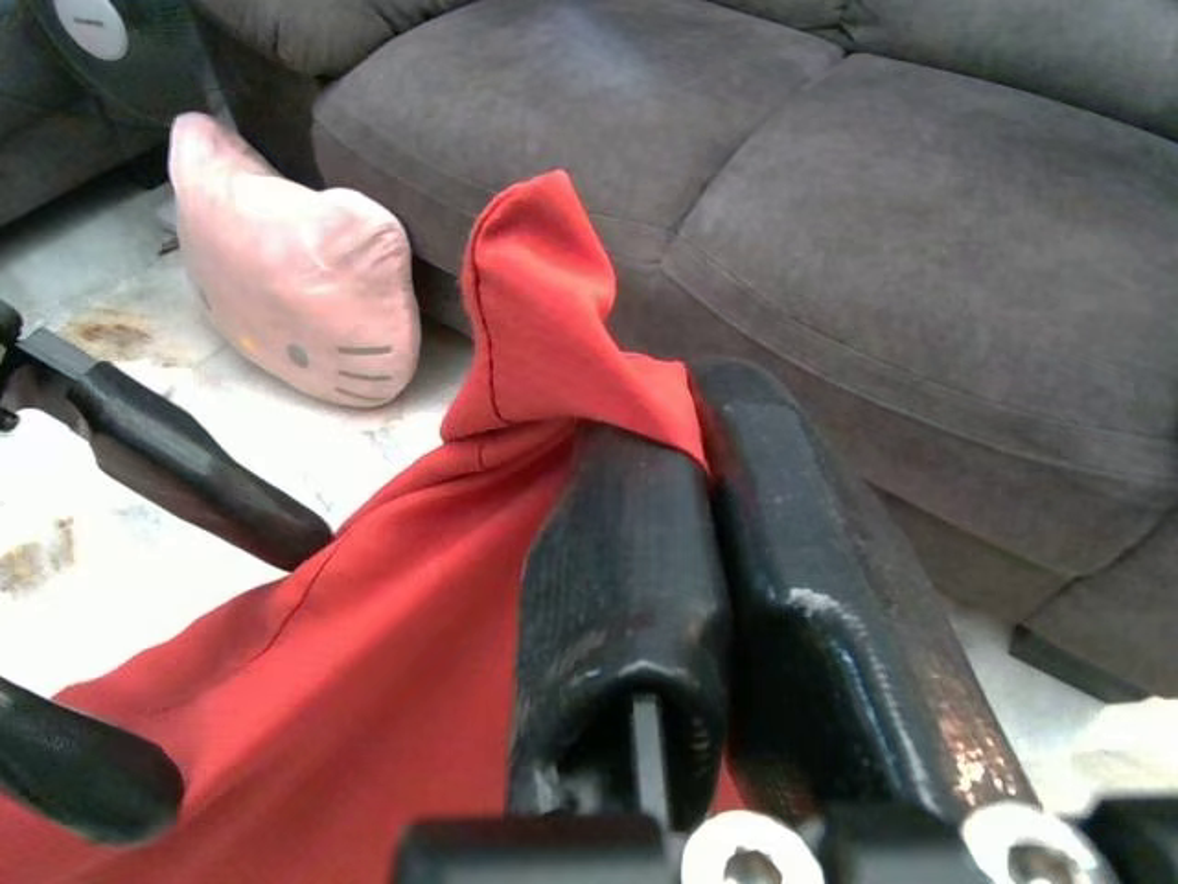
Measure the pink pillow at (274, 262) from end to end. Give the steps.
Real span ~ 37.2 cm
Endpoints: (177, 213), (418, 337)
Span in pixels = sqrt((418 - 177)**2 + (337 - 213)**2) = 271 px
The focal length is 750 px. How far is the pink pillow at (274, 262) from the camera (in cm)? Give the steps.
Depth = focal length * real span / span in pixels = 750 * 37.2 / 271 = 103.0 cm
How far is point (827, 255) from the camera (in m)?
0.719
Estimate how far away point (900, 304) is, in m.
0.687
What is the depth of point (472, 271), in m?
0.078
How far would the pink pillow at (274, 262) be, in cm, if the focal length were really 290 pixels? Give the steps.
Depth = focal length * real span / span in pixels = 290 * 37.2 / 271 = 39.8 cm
